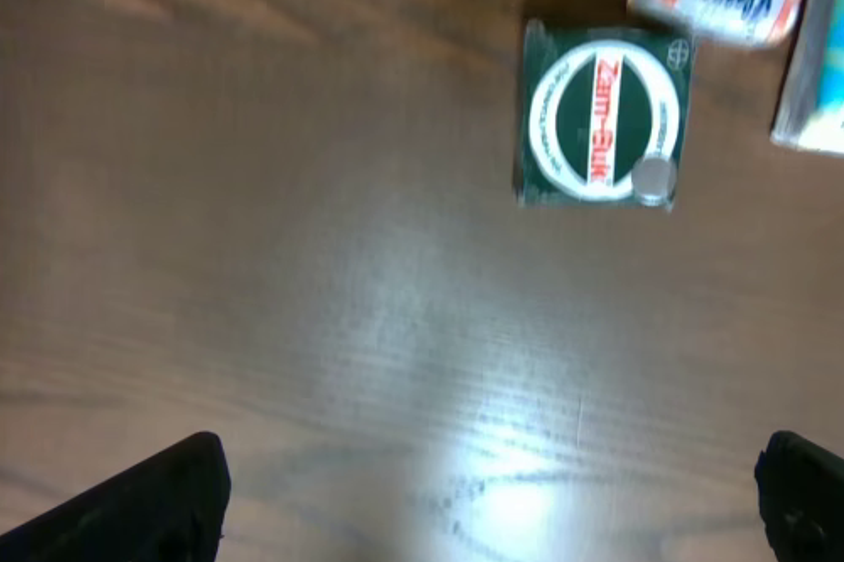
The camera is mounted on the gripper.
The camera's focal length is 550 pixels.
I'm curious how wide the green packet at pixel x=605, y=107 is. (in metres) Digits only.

0.059

